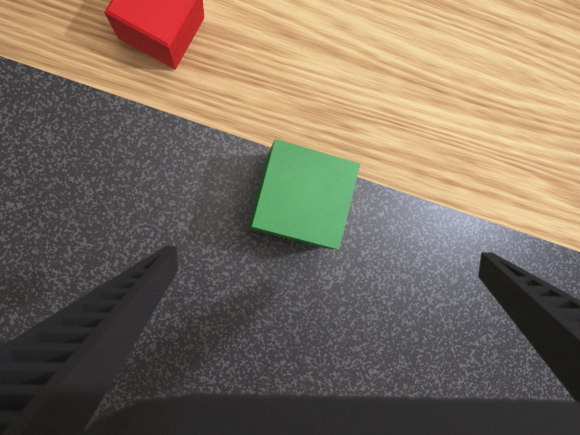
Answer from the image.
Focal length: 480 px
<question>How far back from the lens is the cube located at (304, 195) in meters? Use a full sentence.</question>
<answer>Measured from the camera, the cube located at (304, 195) is 0.22 m away.</answer>
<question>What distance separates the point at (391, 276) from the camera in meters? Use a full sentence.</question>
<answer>The z-distance from the camera to the point at (391, 276) is 0.27 m.</answer>
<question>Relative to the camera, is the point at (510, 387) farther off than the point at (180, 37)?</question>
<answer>Yes</answer>
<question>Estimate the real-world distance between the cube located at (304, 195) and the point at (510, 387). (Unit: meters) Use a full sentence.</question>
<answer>The estimated distance from the point at (510, 387) to the cube located at (304, 195) is 0.17 m.</answer>
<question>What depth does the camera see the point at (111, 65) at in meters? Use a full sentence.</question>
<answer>The camera is separated from the point at (111, 65) by 0.25 m.</answer>
